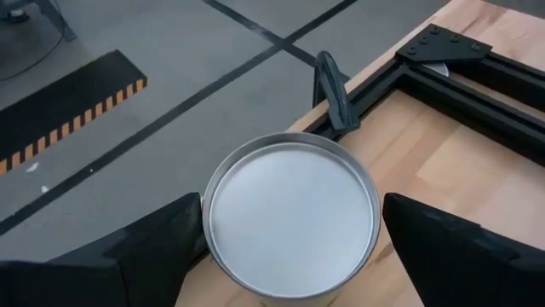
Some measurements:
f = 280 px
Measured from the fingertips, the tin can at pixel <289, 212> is 0.2 in away.
